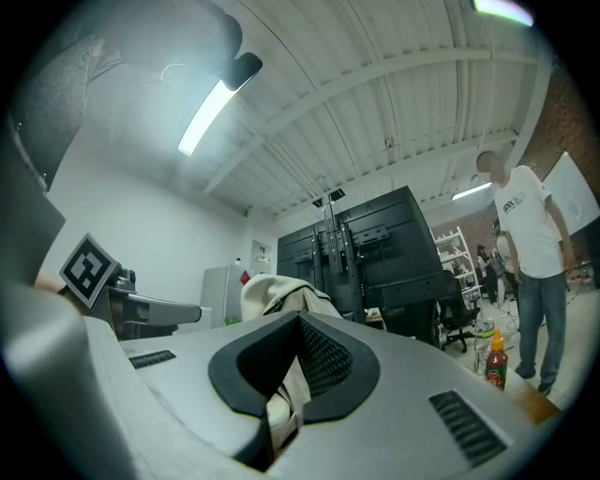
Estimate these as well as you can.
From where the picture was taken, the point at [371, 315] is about 209cm away.
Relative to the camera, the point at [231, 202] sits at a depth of 268cm.
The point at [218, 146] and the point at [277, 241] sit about 217cm from each other.
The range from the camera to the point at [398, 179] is 246cm.
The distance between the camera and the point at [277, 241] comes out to 320cm.
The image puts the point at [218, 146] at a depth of 167cm.
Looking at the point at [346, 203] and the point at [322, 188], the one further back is the point at [346, 203].
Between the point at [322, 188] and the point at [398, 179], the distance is 162cm.
